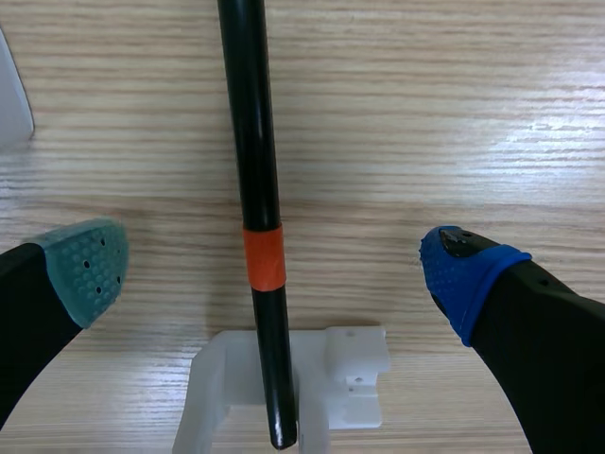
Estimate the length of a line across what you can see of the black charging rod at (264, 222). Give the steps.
Real size ≈ 1.2 cm
Opposite edges: (243, 225), (280, 221)
Size in the image = sqrt((280 - 243)^2 + (225 - 221)^2) = 37 px
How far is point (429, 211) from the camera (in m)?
0.148
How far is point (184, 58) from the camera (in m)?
0.116
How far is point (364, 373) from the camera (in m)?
0.158
